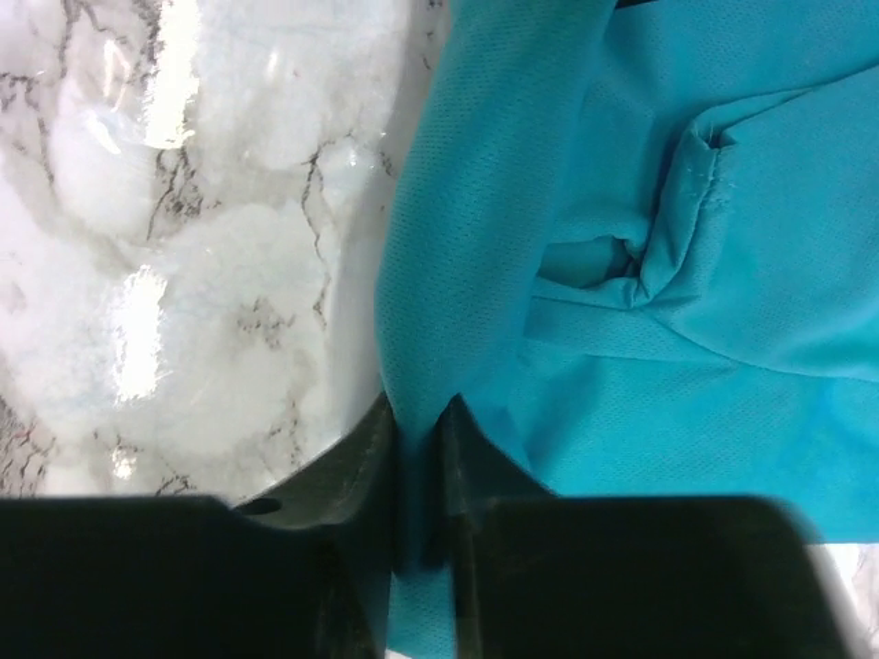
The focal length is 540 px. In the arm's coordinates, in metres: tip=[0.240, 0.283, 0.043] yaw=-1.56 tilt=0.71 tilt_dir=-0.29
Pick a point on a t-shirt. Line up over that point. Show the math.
T-shirt: at (688, 276)
Where the gripper would land: (421, 403)
Error right in the picture ≈ 0.089 m
Error up in the picture ≈ 0.031 m
Picture right, in the arm's axes = (cos(yaw), sin(yaw)) = (cos(-1.56), sin(-1.56)) = (0.011, -1.000)
Picture up, in the arm's axes = (-sin(yaw), cos(yaw)) = (1.000, 0.011)
Move = error right × picture right + error up × picture up = 0.089 × (0.011, -1.000) + 0.031 × (1.000, 0.011) = (0.032, -0.089) m
Target = tip + move = (0.240, 0.283) + (0.032, -0.089) = (0.272, 0.194) m
Length of the move = √(0.032² + (-0.089)²) = 0.095 m
Lined up before moving (within 0.02 m)? 0.095 ≥ 0.02, so no
